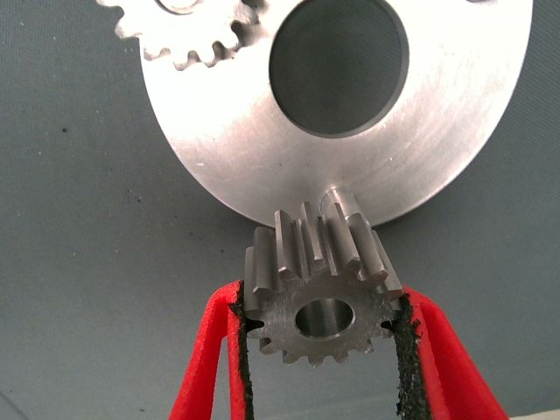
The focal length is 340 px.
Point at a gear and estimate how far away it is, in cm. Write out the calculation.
Position in the image: (321, 290)
Edge pixels: (245, 284), (399, 284)
Size in pixels = 399 − 245 = 154 px
Real size ≈ 3.9 cm
Distance from the camera = focal length × real size / size in pixels = 340 × 3.9 / 154 = 8.6 cm
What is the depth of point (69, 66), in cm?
11.8
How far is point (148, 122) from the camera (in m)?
0.13
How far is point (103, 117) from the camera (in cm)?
12.7
